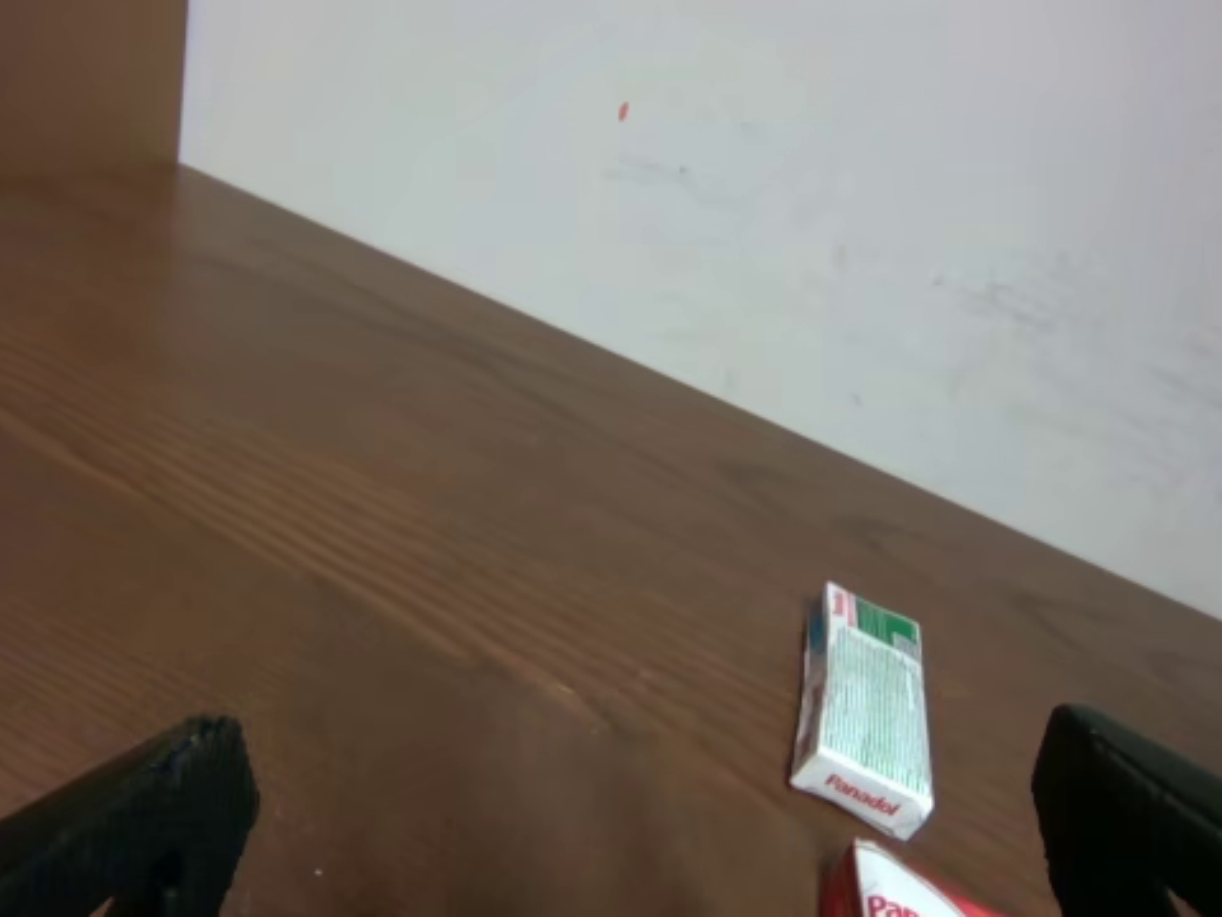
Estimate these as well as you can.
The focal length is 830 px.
Judging by eye, the green-and-white box is 32.7 cm from the camera.
Measured across, the green-and-white box comes to 5.2 cm.
